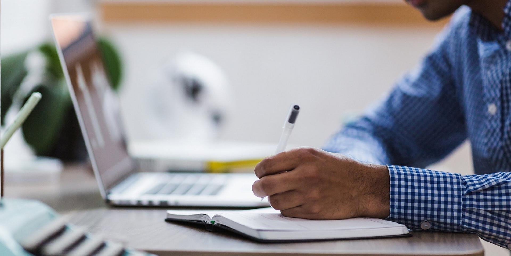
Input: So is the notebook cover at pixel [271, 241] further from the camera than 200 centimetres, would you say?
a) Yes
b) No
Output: b
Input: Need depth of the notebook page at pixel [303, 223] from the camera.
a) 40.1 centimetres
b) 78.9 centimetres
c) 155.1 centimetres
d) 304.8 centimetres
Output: b
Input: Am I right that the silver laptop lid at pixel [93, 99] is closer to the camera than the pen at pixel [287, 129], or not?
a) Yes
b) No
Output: b
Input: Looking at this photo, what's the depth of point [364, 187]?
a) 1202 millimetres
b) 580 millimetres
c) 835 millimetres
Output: c
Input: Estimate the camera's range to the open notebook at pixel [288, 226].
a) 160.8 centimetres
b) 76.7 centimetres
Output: b
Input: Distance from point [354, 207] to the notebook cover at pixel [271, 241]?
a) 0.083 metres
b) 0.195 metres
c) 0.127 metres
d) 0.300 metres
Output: c
